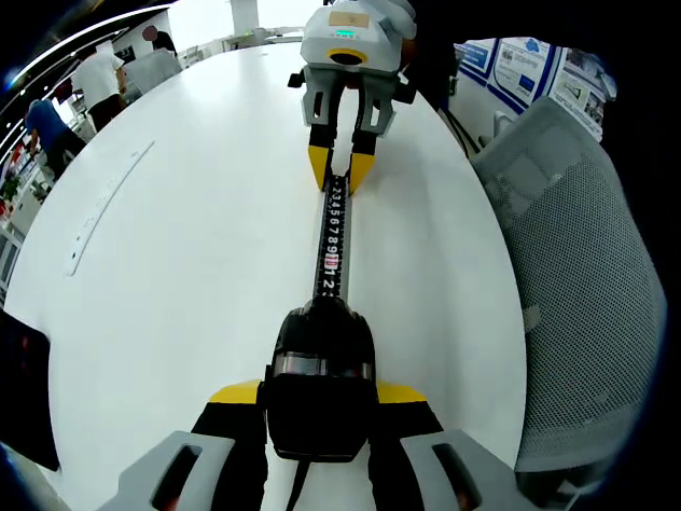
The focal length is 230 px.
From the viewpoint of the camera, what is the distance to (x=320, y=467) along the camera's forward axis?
0.11 meters

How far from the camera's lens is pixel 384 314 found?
0.580ft

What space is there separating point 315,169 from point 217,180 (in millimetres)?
129

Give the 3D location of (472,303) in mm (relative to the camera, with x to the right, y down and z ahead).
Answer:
(124, 42, 186)

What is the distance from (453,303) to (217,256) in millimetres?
220

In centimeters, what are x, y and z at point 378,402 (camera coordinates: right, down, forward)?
(1.6, 6.0, 7.9)

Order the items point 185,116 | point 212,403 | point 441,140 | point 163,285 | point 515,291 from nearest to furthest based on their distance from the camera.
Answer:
point 212,403, point 163,285, point 515,291, point 441,140, point 185,116

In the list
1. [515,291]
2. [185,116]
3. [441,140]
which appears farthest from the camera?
[185,116]

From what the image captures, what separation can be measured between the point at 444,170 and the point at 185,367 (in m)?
0.37

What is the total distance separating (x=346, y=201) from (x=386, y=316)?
0.383 feet

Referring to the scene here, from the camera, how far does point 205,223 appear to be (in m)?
0.21

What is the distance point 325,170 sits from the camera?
0.22m

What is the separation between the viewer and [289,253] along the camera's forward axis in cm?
19.8

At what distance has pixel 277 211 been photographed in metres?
0.22

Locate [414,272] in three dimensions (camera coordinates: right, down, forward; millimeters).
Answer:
(66, 14, 197)

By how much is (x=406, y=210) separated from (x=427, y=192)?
4.7 cm

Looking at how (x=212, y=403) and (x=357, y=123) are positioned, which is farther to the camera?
(x=357, y=123)

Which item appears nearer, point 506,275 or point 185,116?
point 506,275

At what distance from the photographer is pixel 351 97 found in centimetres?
39.4

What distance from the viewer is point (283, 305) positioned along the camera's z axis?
0.571 ft

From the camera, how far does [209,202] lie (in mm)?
226

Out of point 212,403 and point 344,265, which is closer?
point 212,403

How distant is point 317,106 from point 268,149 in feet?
0.38
